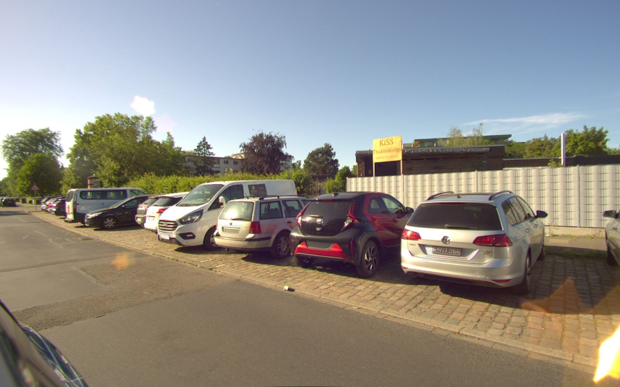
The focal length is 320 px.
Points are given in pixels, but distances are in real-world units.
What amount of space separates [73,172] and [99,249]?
215ft

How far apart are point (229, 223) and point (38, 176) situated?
8575cm

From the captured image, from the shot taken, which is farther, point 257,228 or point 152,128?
point 152,128

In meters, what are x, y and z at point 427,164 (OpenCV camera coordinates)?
(5.07, -1.12, 13.40)

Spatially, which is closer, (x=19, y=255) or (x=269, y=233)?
(x=269, y=233)

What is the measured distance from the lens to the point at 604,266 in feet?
19.5

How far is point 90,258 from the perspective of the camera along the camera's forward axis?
8582 mm

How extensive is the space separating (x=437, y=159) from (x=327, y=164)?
61.7 meters

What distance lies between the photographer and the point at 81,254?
348 inches

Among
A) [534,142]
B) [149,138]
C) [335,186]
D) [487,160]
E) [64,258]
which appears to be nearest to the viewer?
[64,258]

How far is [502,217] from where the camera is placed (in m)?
4.97

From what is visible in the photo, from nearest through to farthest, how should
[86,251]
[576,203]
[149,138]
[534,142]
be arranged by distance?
[576,203], [86,251], [149,138], [534,142]

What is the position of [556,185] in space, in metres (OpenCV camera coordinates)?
(7.06, -0.18, 9.06)

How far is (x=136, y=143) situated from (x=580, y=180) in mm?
34137

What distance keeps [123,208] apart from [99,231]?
4.63 ft

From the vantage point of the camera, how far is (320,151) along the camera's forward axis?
251 ft

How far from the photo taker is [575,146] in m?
48.1

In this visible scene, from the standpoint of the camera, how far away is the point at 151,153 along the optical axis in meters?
34.9

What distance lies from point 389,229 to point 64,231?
15850 mm

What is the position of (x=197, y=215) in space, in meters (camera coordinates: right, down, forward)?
(-2.93, 0.61, 8.78)

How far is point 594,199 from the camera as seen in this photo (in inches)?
336

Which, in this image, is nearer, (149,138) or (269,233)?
(269,233)

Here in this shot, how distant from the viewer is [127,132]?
32.9 meters
